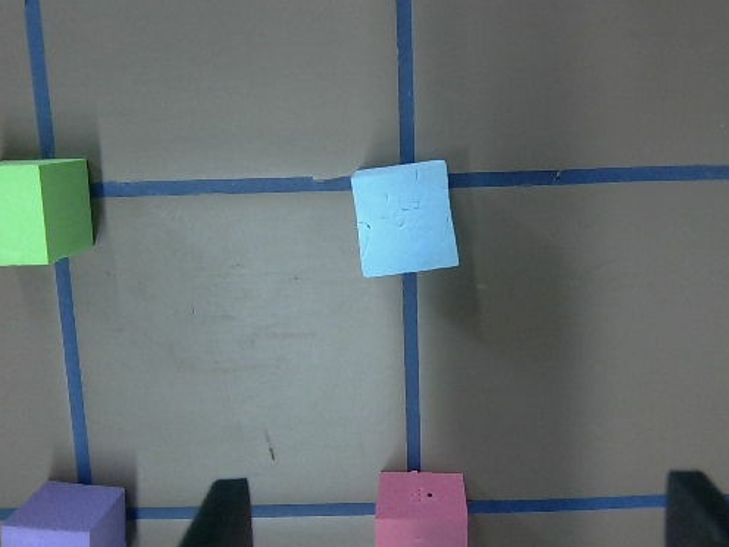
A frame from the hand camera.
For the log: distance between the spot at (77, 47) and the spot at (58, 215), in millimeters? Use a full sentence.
Taking depth into account, the spot at (77, 47) and the spot at (58, 215) are 112 mm apart.
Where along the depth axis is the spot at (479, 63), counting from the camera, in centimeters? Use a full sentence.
Along the camera's viewing axis, the spot at (479, 63) is 43.2 cm out.
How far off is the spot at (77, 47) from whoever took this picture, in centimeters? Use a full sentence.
The distance between the lens and the spot at (77, 47) is 44.5 cm.
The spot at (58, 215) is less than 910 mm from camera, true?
yes
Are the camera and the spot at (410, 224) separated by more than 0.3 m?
yes
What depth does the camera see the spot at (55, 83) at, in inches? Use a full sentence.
From the lens, the spot at (55, 83) is about 17.7 in away.
